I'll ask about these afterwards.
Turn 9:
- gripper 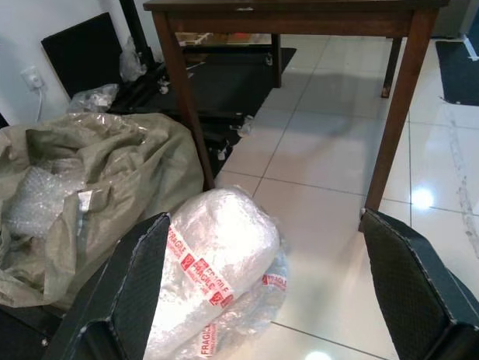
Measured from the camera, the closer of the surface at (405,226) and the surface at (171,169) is the surface at (405,226).
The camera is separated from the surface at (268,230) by 29.3 in.
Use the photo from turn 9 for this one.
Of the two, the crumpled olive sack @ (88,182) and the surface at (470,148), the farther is the surface at (470,148).
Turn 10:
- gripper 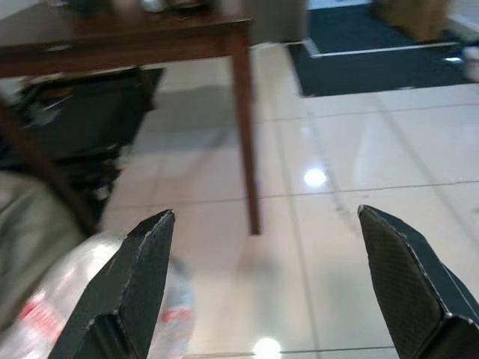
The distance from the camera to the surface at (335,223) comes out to 40.8 in.
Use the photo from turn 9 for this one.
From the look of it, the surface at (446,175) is 46.0 in from the camera.
